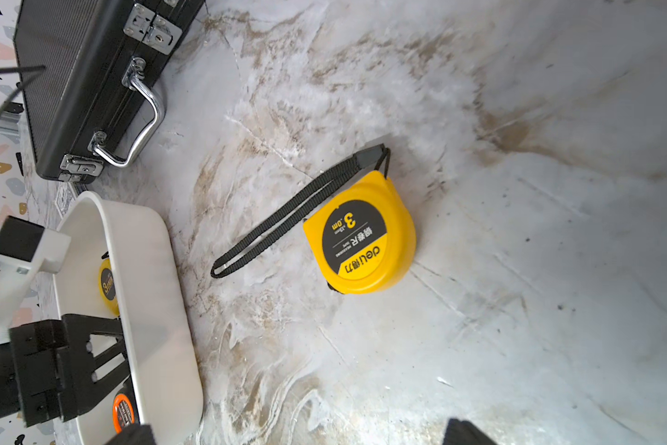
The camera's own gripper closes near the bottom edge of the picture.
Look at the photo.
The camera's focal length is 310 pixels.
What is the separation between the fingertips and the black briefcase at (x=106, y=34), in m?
My estimate: 0.323 m.
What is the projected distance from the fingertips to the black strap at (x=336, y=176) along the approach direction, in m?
Roughly 0.134 m.
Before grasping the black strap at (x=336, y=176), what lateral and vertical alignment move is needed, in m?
Roughly 0.021 m right and 0.045 m up.
